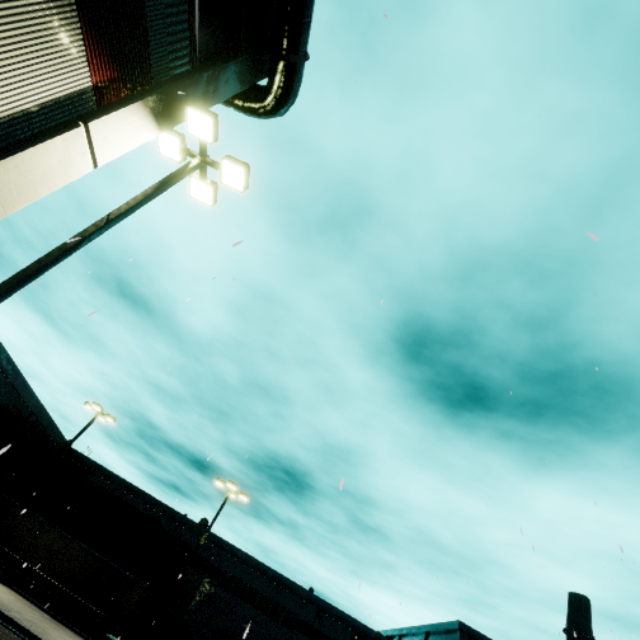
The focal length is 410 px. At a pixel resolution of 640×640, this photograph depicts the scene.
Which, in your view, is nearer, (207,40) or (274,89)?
(207,40)

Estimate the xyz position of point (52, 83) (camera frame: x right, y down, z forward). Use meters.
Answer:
(-4.28, -3.83, 6.32)

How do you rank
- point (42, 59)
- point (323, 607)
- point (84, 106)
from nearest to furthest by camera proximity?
point (42, 59) < point (84, 106) < point (323, 607)

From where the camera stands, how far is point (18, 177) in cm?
642

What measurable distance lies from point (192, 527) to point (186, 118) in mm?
48434

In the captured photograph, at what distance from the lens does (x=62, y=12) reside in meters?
5.88

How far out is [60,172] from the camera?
7046mm

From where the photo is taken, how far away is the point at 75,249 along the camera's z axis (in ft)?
23.7

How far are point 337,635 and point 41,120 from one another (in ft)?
172

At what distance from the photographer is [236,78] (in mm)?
10299

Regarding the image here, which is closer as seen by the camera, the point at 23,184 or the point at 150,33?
the point at 23,184

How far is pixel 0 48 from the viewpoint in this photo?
5435 millimetres

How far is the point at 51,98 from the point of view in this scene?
643 centimetres

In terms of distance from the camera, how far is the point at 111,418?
28879 mm

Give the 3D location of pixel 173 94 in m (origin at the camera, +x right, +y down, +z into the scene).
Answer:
(-3.19, -4.96, 8.54)

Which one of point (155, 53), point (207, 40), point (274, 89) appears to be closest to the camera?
point (155, 53)

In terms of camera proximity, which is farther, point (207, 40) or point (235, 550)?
point (235, 550)

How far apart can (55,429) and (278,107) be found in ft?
152

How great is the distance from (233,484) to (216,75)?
2416 centimetres

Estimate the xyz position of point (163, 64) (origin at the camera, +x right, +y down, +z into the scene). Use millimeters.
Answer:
(-3265, -5379, 8124)

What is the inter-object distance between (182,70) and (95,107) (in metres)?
2.44

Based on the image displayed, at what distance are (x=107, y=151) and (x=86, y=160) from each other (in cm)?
48

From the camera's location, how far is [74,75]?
6566 millimetres
